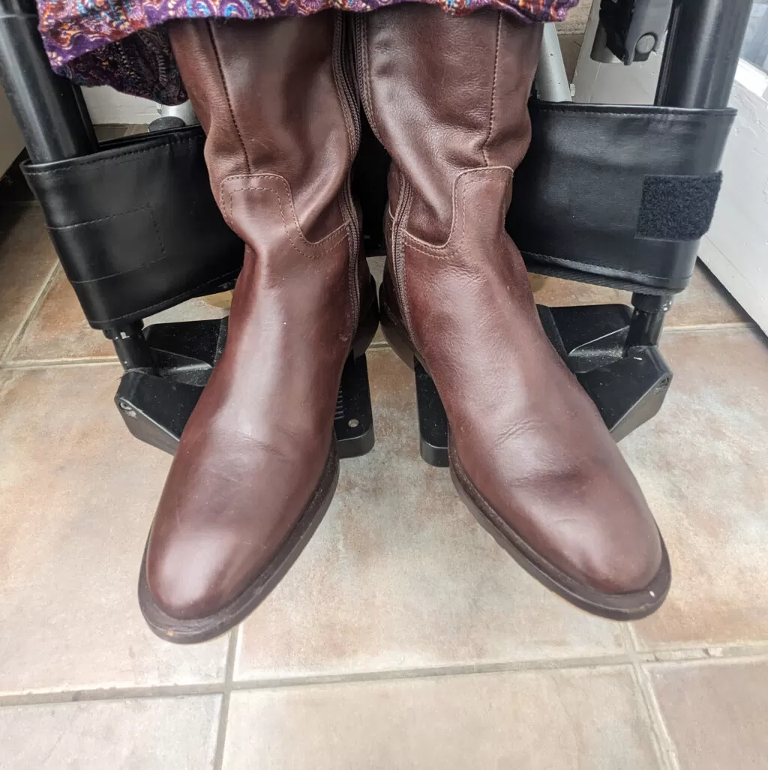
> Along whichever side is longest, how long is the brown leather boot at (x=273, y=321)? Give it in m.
0.387 meters end to end.
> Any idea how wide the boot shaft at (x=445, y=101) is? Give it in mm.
Approximately 138 millimeters.
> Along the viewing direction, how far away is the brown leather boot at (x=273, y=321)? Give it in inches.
The camera is 25.0 inches from the brown leather boot at (x=273, y=321).
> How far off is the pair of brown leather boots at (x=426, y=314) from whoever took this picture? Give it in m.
It's 0.660 meters away.
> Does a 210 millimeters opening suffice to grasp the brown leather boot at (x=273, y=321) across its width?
Yep
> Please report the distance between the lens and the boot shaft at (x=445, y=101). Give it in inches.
23.5 inches.
